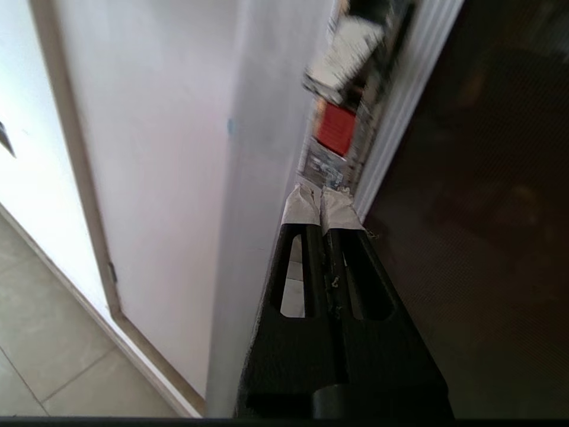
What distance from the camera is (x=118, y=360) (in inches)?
49.28

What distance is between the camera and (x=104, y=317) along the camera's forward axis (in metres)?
1.316

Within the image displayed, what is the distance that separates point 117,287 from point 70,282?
36.2cm

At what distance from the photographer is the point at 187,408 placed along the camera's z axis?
1.089m

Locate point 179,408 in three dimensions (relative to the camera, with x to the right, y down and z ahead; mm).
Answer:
(-311, 578, 1128)

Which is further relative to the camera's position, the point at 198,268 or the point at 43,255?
the point at 43,255

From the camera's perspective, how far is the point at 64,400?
117.2 cm

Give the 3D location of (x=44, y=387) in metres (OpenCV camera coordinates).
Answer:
(-0.755, 0.546, 1.191)

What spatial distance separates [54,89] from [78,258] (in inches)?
25.94

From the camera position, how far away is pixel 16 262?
4.831 ft

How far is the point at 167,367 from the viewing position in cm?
114.2

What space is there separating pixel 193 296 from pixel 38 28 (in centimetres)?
59.8

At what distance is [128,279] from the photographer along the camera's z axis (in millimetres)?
1076

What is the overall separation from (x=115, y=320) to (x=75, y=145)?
2.039 feet

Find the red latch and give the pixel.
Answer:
(335, 128)

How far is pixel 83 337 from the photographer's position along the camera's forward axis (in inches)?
50.93

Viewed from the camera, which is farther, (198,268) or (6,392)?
(6,392)
